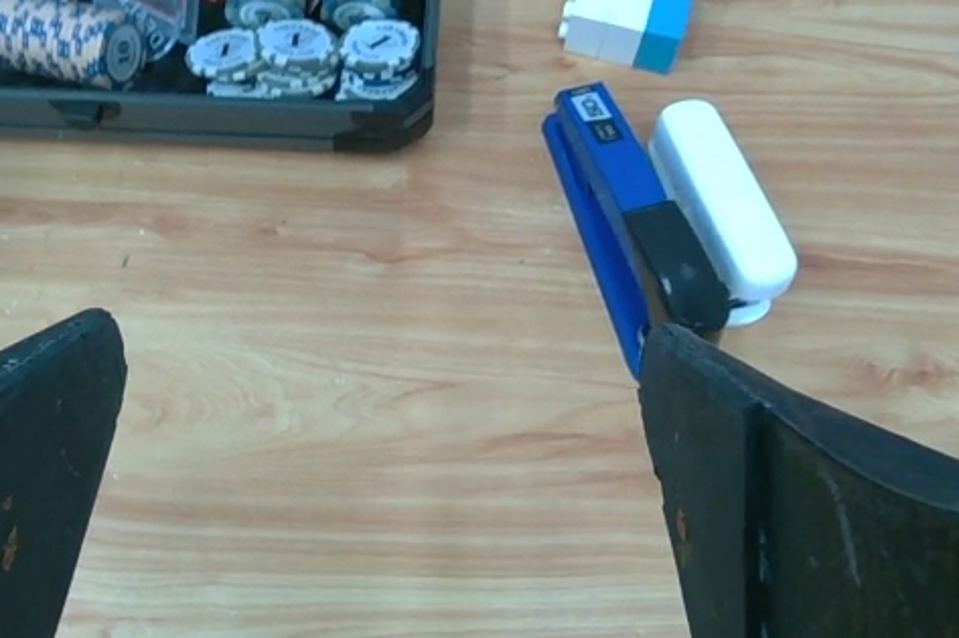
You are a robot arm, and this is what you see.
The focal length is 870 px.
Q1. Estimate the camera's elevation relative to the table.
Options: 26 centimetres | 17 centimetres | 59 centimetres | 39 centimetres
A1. 39 centimetres

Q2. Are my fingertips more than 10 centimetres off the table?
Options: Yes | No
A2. Yes

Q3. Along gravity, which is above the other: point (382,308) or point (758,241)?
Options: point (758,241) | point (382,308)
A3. point (758,241)

